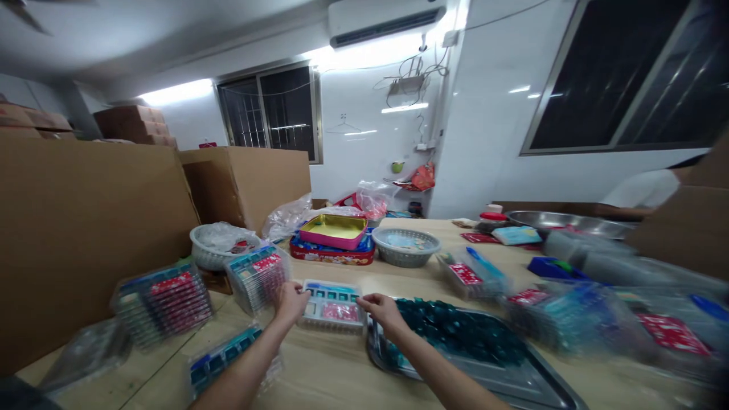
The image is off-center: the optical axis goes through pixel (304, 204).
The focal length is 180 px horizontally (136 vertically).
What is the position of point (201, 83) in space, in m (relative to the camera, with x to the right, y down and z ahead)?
(-1.173, -1.839, 2.031)

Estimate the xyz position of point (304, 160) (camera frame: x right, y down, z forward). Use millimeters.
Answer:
(3, -375, 1122)

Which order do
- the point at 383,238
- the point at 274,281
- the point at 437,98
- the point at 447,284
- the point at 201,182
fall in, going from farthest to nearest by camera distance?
the point at 437,98, the point at 201,182, the point at 383,238, the point at 447,284, the point at 274,281

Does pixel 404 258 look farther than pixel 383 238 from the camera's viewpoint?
No

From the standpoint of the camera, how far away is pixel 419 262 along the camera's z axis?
64.2 centimetres

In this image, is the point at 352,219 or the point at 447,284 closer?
the point at 447,284

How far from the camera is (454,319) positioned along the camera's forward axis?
1.343ft

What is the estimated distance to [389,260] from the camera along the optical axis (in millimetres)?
676

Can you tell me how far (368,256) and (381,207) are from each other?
396mm

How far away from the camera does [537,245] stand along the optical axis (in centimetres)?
82.7

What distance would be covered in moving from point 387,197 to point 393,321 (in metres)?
0.819

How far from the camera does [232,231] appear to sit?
58.8 cm

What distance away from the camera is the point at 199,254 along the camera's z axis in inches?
20.75

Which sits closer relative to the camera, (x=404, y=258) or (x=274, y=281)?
(x=274, y=281)

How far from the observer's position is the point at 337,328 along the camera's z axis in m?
0.418

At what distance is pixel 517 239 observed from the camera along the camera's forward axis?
2.639 feet

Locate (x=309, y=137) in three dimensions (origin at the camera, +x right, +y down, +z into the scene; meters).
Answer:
(0.073, -1.128, 2.234)

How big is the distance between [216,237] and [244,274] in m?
0.184

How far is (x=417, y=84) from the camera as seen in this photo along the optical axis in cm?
151.3

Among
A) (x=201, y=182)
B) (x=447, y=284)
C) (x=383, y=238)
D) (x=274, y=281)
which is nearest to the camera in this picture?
(x=274, y=281)

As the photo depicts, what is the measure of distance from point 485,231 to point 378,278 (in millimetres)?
761

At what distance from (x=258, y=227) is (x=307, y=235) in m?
0.228

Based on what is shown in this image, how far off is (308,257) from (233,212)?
0.393m
